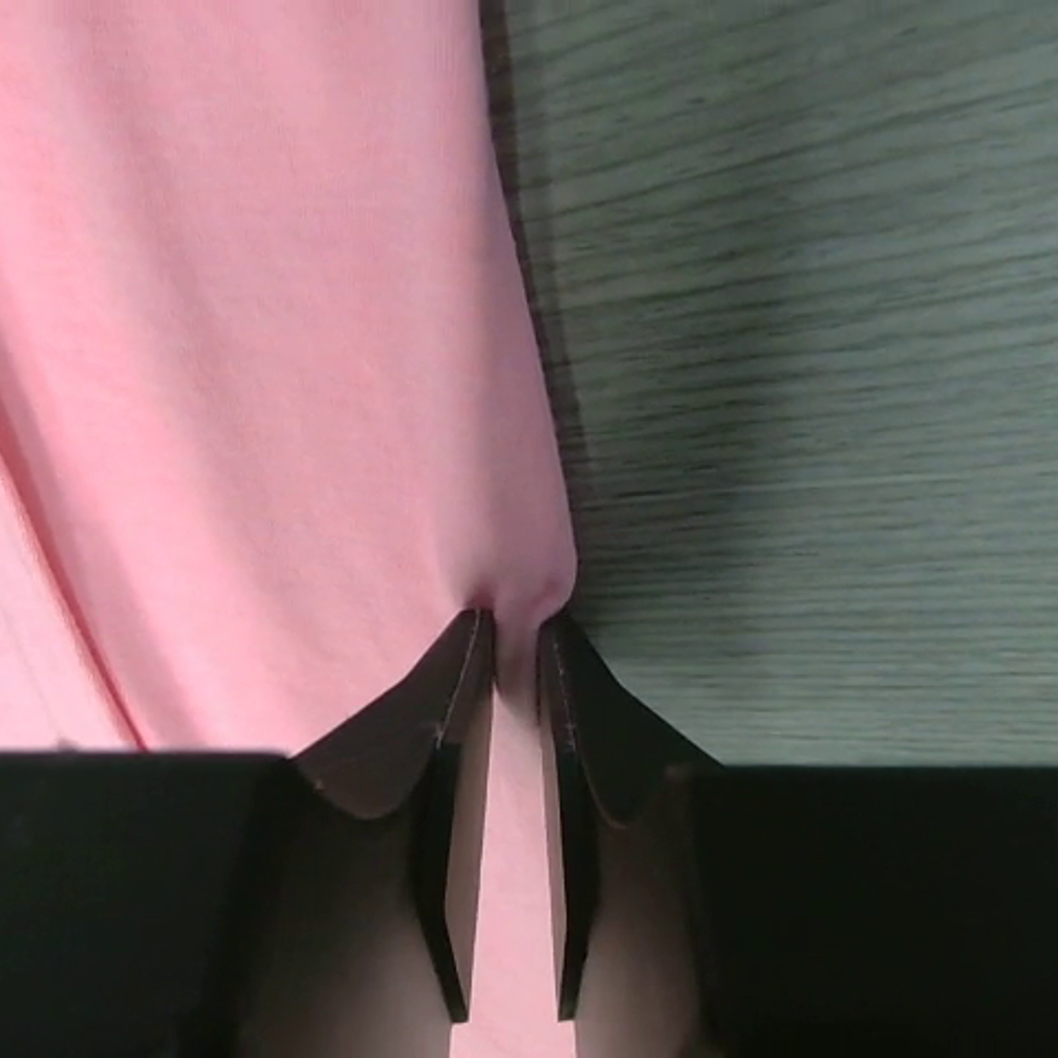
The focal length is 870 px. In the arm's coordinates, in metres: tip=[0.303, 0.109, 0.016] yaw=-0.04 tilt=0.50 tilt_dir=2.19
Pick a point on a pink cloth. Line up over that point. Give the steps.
Pink cloth: at (184, 408)
Spot straight below the gripper: (511, 632)
Offset right in the picture: about -0.060 m
Offset up in the picture: about 0.034 m
Picture right, in the arm's axes = (cos(yaw), sin(yaw)) = (cos(-0.04), sin(-0.04)) = (0.999, -0.040)
Picture up, in the arm's axes = (-sin(yaw), cos(yaw)) = (0.040, 0.999)
Move = offset right * picture right + offset up * picture up = -0.060 * (0.999, -0.040) + 0.034 * (0.040, 0.999) = (-0.059, 0.036) m
Target = tip + move = (0.303, 0.109) + (-0.059, 0.036) = (0.244, 0.145) m
Length of the move = sqrt((-0.059)^2 + 0.036^2) = 0.069 m
Lined up to begin with (within 0.02 m)? 0.069 >= 0.02, so no
